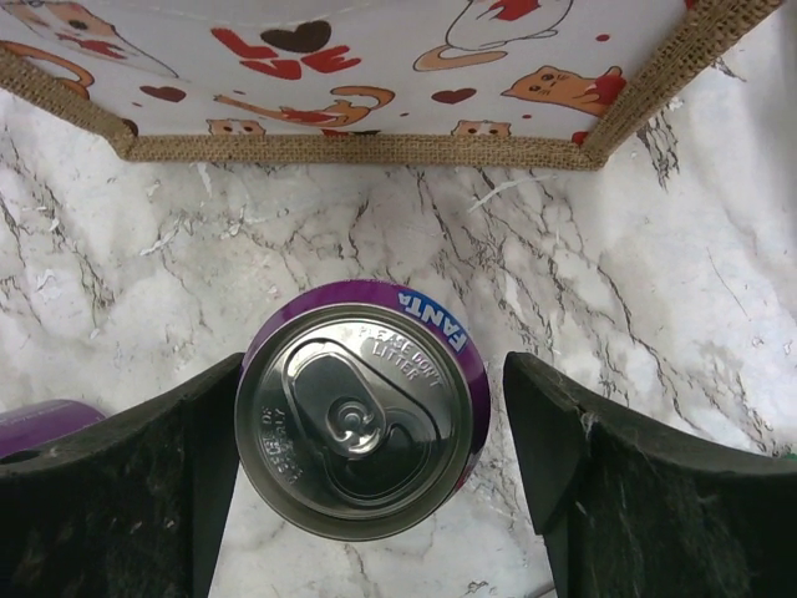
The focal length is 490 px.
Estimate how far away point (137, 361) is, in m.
0.229
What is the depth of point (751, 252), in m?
0.216
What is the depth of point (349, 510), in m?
0.110
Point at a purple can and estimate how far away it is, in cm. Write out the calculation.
Position in the image: (364, 401)
Edges: (363, 280), (363, 540)
Size in pixels = 540 - 280 = 260 px
True size ≈ 5.9 cm
Depth = focal length · true size / size in pixels = 490 · 5.9 / 260 = 11.1 cm
